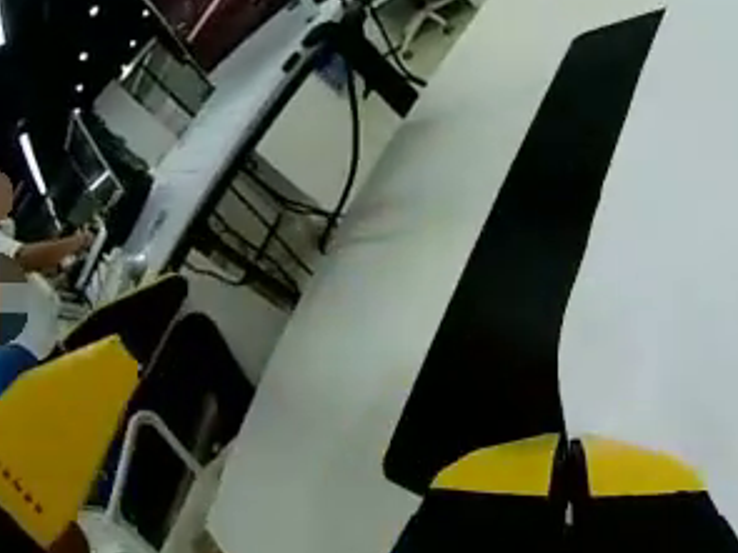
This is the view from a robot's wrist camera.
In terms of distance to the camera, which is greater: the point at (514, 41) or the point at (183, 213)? the point at (514, 41)
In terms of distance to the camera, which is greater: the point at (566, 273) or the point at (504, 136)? the point at (504, 136)
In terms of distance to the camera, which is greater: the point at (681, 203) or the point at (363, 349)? the point at (363, 349)
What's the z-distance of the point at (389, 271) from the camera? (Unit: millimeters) 344 millimeters
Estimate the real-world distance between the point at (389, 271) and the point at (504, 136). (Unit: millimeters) 116 millimeters
